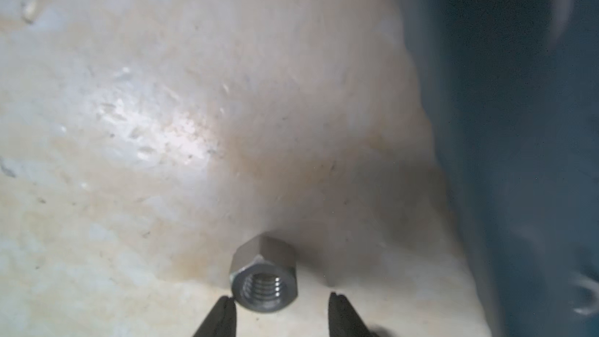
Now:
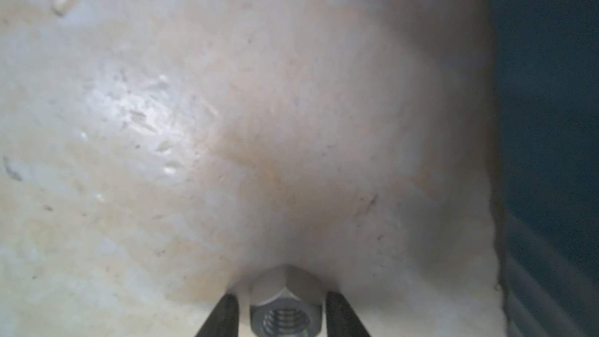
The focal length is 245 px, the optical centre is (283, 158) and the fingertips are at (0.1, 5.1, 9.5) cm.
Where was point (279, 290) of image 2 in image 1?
[254, 257]
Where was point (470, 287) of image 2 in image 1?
[440, 245]
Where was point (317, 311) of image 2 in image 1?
[290, 274]
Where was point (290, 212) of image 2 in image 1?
[258, 185]
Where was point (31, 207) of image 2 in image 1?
[27, 201]
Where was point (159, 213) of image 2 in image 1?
[140, 196]
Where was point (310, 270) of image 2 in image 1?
[286, 240]
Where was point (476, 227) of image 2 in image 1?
[435, 183]
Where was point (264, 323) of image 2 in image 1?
[243, 289]
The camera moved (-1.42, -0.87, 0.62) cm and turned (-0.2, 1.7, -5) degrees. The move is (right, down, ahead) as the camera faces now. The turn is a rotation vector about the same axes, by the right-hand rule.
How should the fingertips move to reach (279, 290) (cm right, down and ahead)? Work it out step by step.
Match in image 1: (254, 257)
Lens distortion: small
Without the rotation = (254, 257) rotated by (0.2, -1.7, 5) degrees = (238, 253)
Disparity in x = 238 - 279 = -41 px
Pixels from centre = 238 - 283 = -45 px
Depth = (focal length * move right - pixels from centre * move ahead) / disparity = (245 * (-1.42) - (-45) * 0.62) / (-41) = (-347.9 - (-27.9)) / (-41) = -320 / (-41) = 7.8 cm
Right of the camera ≈ -0.1 cm
Down from the camera ≈ 3.9 cm
From the fingertips = (right, down, depth) - fingertips = (-0.1, 3.9, 7.8) - (0.1, 5.1, 9.5) = (-0.2, -1.2, -1.7) cm
Would the fingertips close on that exact spot? no
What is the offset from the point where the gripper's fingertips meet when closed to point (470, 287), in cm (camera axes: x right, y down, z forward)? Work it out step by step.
Match in image 1: (440, 245)
Lens distortion: small
Without the rotation = (440, 245) rotated by (0.2, -1.7, 5) degrees = (422, 255)
Disparity in x = 422 - 470 = -48 px
Pixels from centre = 422 - 283 = 139 px
Depth = (focal length * move right - pixels from centre * move ahead) / disparity = (245 * (-1.42) - 139 * 0.62) / (-48) = (-347.9 - 86.18) / (-48) = -434.08 / (-48) = 9.0 cm
Right of the camera ≈ 6.9 cm
Down from the camera ≈ 4.4 cm
From the fingertips = (right, down, depth) - fingertips = (6.9, 4.4, 9.0) - (0.1, 5.1, 9.5) = (6.8, -0.7, -0.5) cm
Would the fingertips close on that exact spot? no
